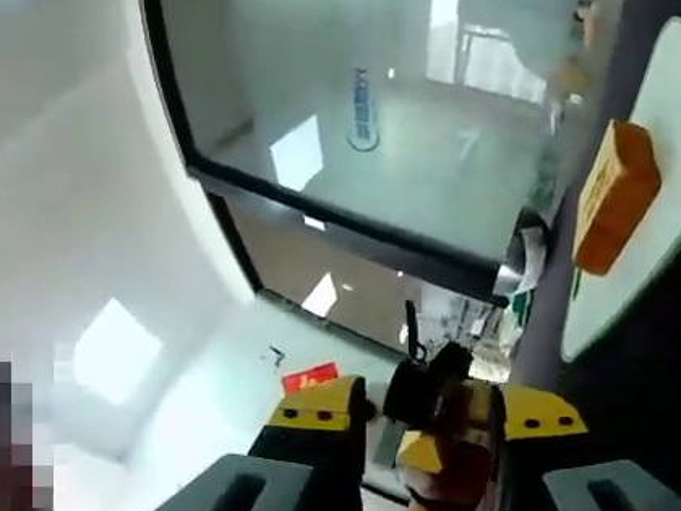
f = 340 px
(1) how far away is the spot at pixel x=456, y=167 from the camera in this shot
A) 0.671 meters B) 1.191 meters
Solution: A
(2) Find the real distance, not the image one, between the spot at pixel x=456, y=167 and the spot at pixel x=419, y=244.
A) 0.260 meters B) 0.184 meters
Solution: A
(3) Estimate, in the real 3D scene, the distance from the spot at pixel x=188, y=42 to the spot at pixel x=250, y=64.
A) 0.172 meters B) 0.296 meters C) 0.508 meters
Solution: B
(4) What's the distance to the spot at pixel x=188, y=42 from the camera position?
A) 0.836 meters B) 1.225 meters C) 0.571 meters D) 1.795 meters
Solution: A
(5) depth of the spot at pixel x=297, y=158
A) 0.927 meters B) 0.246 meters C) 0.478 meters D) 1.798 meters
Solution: A
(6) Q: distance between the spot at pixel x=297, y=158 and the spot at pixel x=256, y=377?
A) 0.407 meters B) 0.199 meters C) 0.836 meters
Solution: C
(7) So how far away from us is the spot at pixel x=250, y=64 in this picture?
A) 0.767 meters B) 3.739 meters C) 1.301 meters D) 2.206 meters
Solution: A
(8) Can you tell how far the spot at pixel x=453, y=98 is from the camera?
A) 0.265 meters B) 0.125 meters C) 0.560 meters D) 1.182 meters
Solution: C
